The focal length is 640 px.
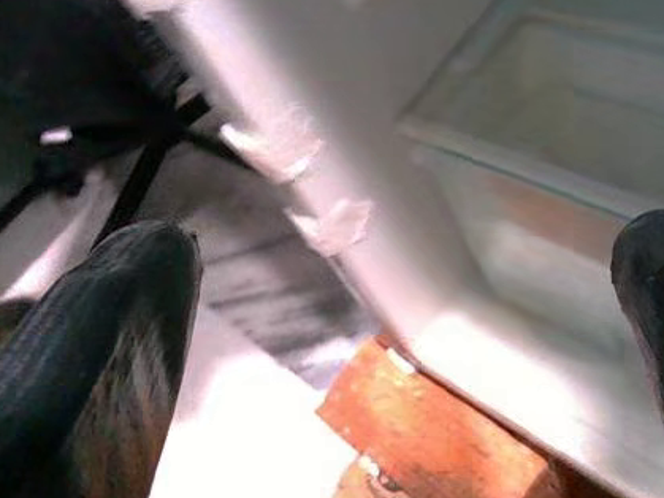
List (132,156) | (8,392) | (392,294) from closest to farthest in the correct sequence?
1. (8,392)
2. (392,294)
3. (132,156)

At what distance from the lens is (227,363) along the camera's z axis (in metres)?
0.931

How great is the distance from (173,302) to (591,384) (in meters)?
0.460

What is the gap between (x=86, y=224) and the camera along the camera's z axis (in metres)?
1.190

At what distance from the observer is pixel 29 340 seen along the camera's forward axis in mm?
67

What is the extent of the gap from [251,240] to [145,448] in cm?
95.9

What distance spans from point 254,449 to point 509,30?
61.4 centimetres

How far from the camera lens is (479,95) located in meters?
0.434

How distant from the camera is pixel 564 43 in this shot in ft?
1.406

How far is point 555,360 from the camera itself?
50.3 cm

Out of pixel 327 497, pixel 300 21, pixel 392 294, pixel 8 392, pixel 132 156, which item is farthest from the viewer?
pixel 132 156

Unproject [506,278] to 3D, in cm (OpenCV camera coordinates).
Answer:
(13.4, 2.2, 49.5)

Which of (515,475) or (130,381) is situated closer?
(130,381)

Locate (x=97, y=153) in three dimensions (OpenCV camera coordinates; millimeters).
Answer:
(-285, -117, 792)

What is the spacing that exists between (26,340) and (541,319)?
49.1 cm

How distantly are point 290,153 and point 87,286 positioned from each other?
0.296 m

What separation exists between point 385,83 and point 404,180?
77mm

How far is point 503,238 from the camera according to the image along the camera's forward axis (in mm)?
436

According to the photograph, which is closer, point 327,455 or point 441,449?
point 441,449

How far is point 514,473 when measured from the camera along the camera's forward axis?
53.1 centimetres

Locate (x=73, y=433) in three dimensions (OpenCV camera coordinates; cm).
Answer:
(-2.4, 1.7, 6.3)

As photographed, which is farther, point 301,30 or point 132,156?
point 132,156

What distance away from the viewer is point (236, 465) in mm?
841
